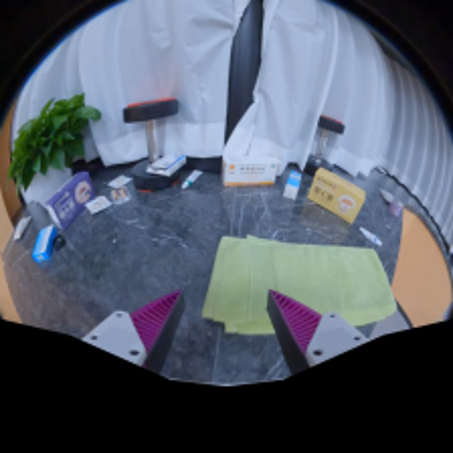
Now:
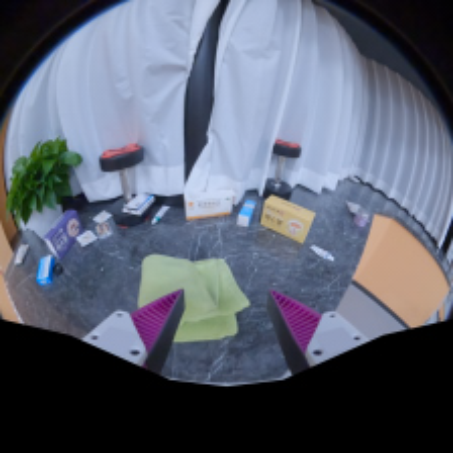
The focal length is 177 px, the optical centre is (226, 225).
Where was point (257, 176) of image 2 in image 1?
[299, 150]
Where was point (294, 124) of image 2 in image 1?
[336, 102]
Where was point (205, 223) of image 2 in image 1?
[246, 191]
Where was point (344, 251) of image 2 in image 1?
[387, 238]
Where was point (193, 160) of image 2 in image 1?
[236, 119]
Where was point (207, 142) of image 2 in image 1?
[253, 102]
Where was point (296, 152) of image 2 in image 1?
[340, 128]
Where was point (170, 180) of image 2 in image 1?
[208, 140]
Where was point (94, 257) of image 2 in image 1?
[105, 227]
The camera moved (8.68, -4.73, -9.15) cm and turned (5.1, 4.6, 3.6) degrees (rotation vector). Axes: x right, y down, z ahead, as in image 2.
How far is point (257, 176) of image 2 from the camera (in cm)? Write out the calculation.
In image 1: (299, 150)
Lens distortion: too large to triangulate
Depth ≈ 76.2 cm
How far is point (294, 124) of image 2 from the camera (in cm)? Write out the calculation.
In image 1: (336, 102)
Lens distortion: too large to triangulate
Depth ≈ 66.5 cm
